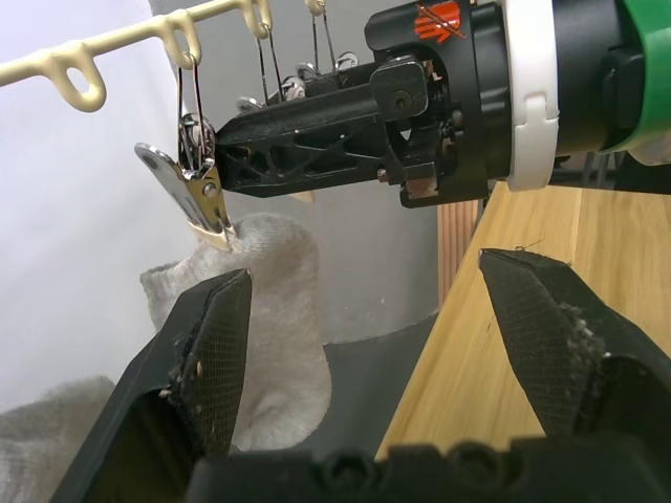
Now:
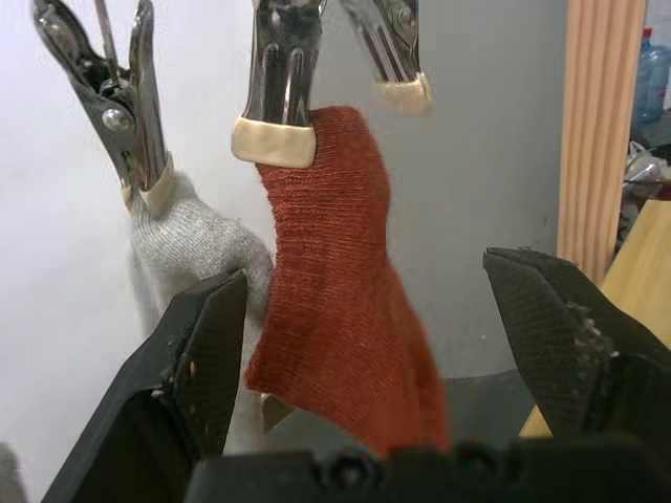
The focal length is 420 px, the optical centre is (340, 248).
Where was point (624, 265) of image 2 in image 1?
[484, 231]
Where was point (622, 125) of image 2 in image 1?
hidden
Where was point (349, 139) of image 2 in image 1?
moved
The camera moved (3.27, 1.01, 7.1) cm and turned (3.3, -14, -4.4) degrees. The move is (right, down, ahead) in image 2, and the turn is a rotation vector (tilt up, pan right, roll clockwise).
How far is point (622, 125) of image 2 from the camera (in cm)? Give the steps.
Match in image 1: hidden, so can't triangulate
Estimated depth ~ 37.7 cm
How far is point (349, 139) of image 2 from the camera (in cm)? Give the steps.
Match in image 1: it moved, so can't triangulate
Estimated depth ~ 11.5 cm
